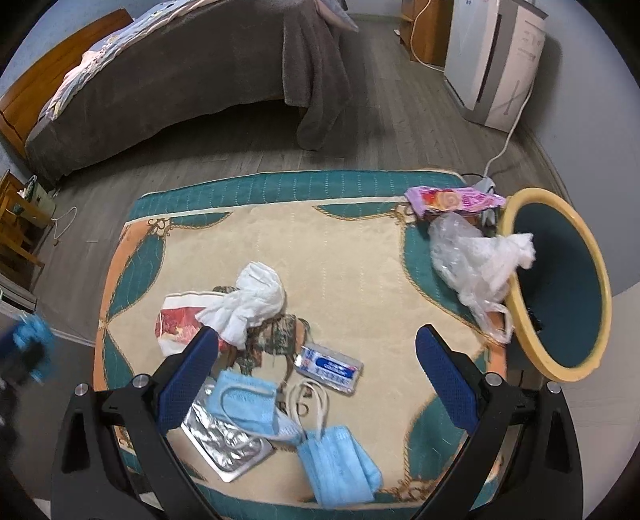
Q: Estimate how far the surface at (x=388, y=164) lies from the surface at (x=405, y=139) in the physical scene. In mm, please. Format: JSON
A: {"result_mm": 143}
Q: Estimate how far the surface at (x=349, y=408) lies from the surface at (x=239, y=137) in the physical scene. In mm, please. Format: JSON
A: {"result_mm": 818}
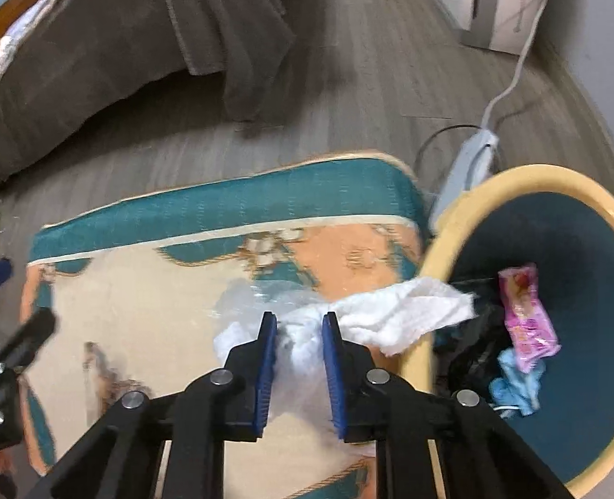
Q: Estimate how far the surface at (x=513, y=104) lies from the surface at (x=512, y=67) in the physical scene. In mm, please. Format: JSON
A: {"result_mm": 174}
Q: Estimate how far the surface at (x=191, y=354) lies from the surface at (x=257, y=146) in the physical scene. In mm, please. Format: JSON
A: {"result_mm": 461}
